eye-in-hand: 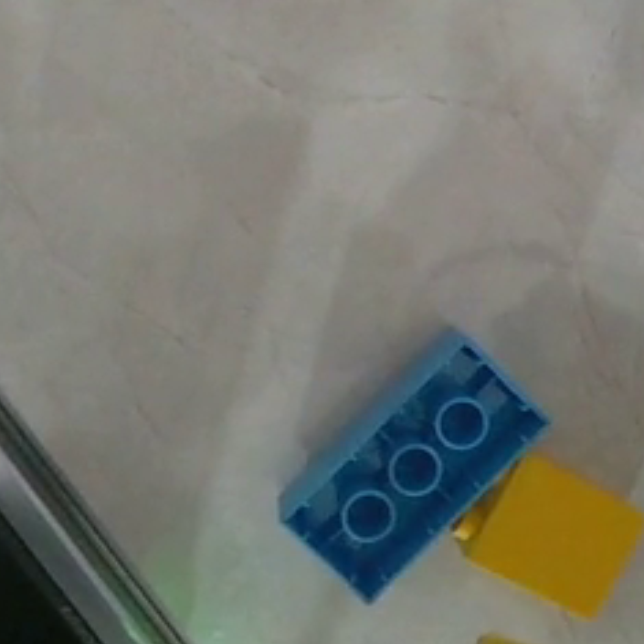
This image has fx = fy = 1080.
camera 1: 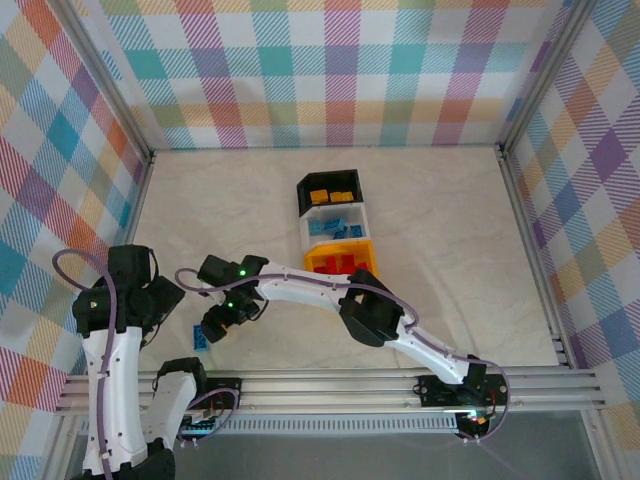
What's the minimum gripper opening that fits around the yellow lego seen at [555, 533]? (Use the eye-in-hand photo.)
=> 4.1 cm
